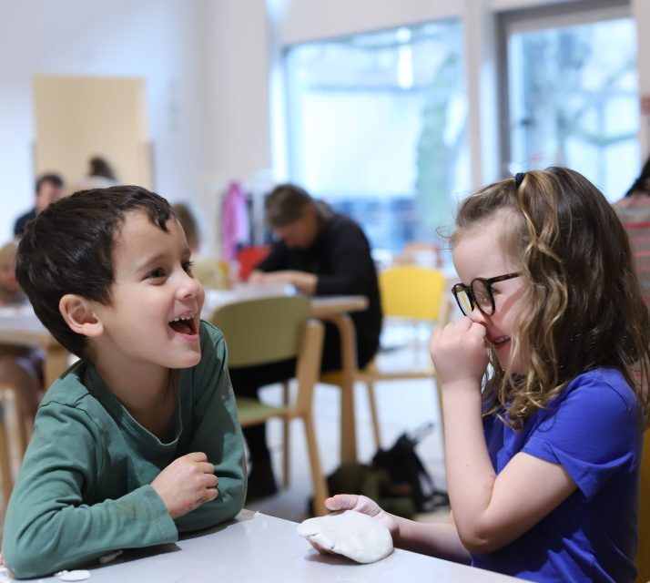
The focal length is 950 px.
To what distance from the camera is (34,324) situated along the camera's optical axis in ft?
9.95

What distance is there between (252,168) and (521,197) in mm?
6993

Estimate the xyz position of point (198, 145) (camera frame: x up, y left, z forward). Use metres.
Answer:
(1.25, 1.08, 8.14)

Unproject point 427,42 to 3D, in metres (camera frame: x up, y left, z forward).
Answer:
(1.85, -0.76, 7.05)

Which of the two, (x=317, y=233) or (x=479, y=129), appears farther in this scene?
(x=479, y=129)

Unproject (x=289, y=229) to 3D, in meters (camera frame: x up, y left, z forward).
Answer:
(0.26, 0.14, 3.89)

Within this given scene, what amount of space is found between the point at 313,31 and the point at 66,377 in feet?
22.3

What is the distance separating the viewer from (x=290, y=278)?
3945 mm

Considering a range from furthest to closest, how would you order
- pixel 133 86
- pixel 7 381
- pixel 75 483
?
1. pixel 133 86
2. pixel 7 381
3. pixel 75 483

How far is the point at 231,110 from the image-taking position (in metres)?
8.12

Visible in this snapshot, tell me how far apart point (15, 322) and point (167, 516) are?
7.38 feet

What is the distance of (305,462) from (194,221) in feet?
4.02

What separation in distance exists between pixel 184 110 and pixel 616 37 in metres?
3.67

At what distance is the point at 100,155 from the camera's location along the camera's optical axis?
23.6 feet

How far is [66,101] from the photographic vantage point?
707 centimetres

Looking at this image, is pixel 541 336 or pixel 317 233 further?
pixel 317 233

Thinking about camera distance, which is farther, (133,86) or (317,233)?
(133,86)

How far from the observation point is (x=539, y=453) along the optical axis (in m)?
1.05

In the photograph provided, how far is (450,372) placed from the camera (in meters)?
1.13

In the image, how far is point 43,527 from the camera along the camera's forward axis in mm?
968

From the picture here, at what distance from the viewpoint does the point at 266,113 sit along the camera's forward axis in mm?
7871

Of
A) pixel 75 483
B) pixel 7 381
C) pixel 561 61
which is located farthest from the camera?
pixel 561 61

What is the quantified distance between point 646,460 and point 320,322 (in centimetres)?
231
